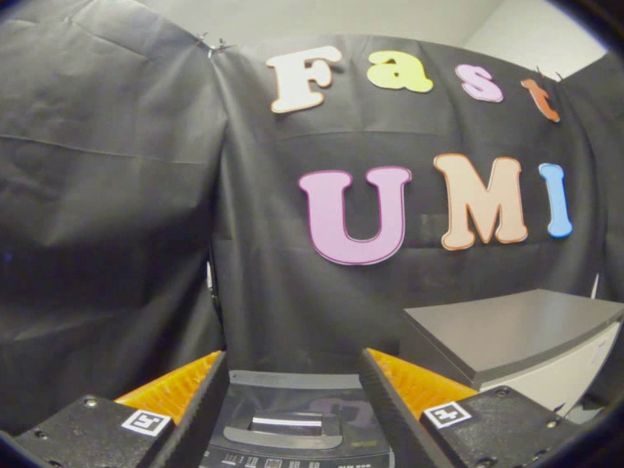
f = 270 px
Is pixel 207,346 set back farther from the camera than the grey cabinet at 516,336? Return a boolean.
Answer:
true
